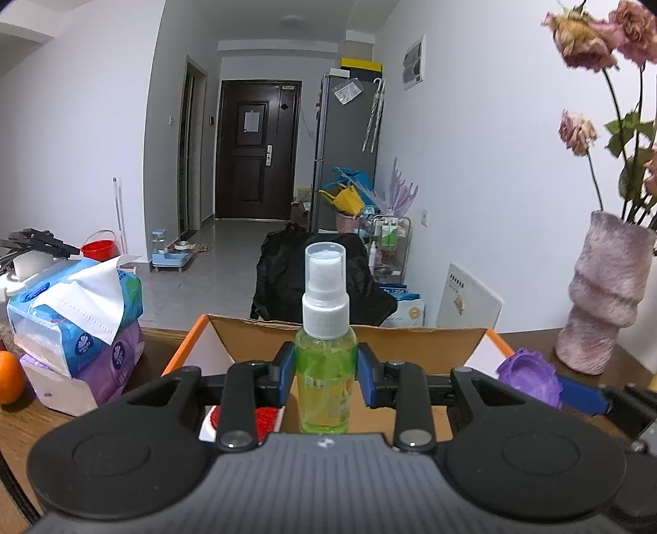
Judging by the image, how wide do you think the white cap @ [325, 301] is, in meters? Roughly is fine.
0.02 m
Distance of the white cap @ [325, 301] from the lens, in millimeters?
130 mm
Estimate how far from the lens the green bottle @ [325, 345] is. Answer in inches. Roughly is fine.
5 in
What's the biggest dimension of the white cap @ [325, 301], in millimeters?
43 mm
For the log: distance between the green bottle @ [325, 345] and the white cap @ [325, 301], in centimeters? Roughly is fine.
2 cm
